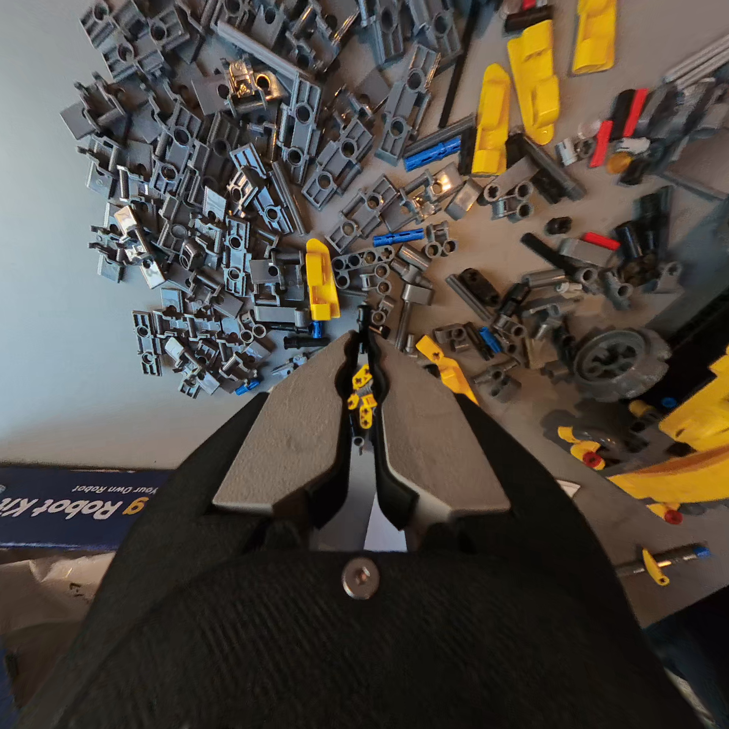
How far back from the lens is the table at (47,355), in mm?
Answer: 184 millimeters
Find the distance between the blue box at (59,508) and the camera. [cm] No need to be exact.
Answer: 18 centimeters
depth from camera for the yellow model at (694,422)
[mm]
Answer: 126 millimeters
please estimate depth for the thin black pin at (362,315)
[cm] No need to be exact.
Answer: 15 centimeters
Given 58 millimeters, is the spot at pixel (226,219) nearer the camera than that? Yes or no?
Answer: no
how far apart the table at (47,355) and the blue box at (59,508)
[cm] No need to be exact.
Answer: 9 centimeters
